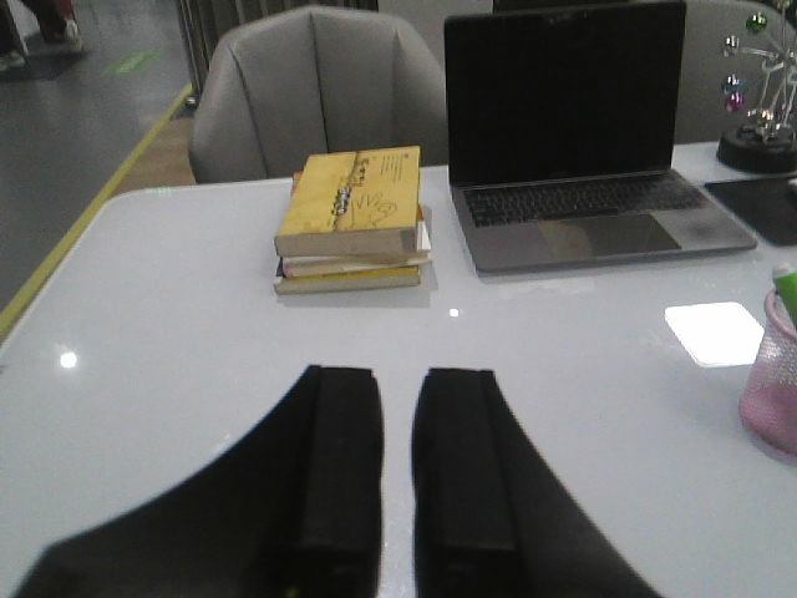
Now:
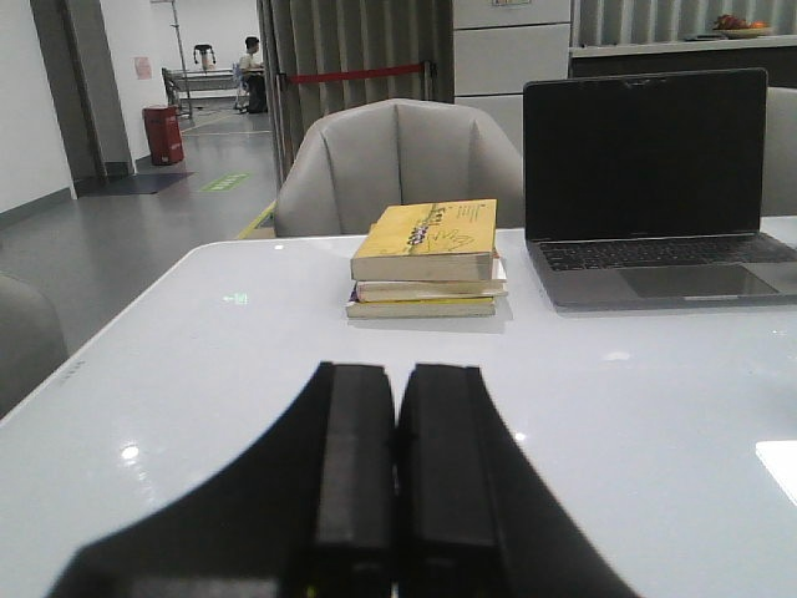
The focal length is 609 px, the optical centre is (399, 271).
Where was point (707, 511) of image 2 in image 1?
[603, 505]
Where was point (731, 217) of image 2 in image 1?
[645, 155]
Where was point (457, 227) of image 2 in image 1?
[381, 189]
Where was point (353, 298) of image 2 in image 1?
[279, 273]
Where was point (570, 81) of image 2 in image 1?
[492, 17]
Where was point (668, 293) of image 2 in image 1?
[582, 252]
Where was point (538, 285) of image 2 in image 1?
[462, 243]
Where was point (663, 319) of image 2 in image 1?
[576, 282]
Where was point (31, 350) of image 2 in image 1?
out of view
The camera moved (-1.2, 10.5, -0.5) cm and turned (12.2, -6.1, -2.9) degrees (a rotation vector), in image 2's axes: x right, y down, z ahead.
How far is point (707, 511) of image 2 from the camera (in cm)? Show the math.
Match in image 1: (603, 505)
Lens distortion: small
Corrected for the turn = (603, 505) rotated by (-12.2, 6.1, 2.9) degrees = (691, 700)
Shift in y = 700 - 511 = 189 px
Pixels from centre = 700 - 271 = 429 px
Depth = (focal length * move down - pixels from centre * move ahead) / shift = (609 * 10.5 - 429 * (-0.5)) / 189 = (6394.5 - (-214.5)) / 189 = 6609 / 189 = 35.0 cm
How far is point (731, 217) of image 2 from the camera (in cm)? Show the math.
Match in image 1: (645, 155)
Lens distortion: small
Corrected for the turn = (645, 155) rotated by (-12.2, 6.1, 2.9) degrees = (722, 298)
Shift in y = 298 - 217 = 81 px
Pixels from centre = 298 - 271 = 27 px
Depth = (focal length * move down - pixels from centre * move ahead) / shift = (609 * 10.5 - 27 * (-0.5)) / 81 = (6394.5 - (-13.5)) / 81 = 6408 / 81 = 79.1 cm
